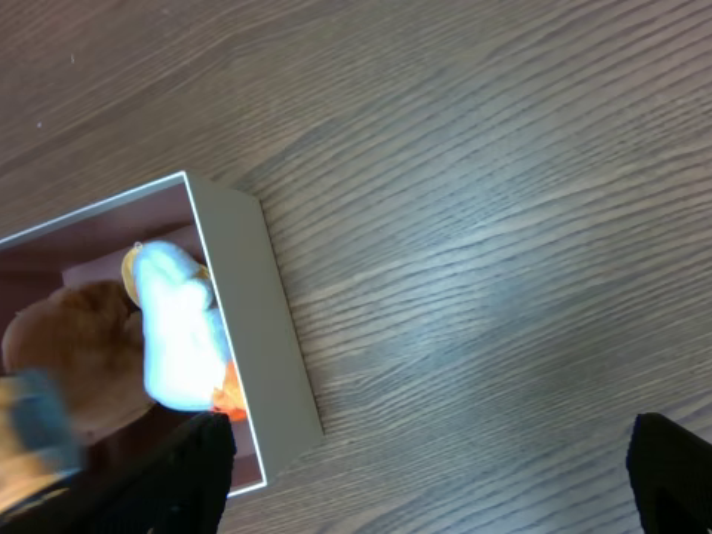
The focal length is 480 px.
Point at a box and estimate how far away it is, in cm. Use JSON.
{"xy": [211, 208], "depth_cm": 30.4}
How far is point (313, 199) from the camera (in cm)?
37.3
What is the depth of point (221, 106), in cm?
39.0
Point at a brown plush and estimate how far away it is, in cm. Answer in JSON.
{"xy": [73, 338], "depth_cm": 31.2}
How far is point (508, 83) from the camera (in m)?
0.353
